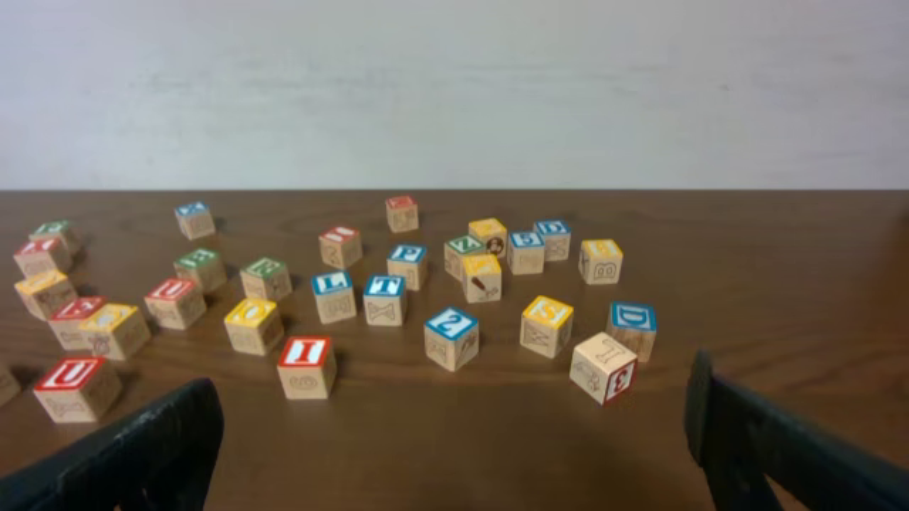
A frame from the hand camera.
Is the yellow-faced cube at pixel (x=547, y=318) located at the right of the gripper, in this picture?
yes
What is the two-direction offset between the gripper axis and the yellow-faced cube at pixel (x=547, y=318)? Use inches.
right 2.8 / down 4.5
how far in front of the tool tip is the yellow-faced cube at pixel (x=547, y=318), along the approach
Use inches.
8.6
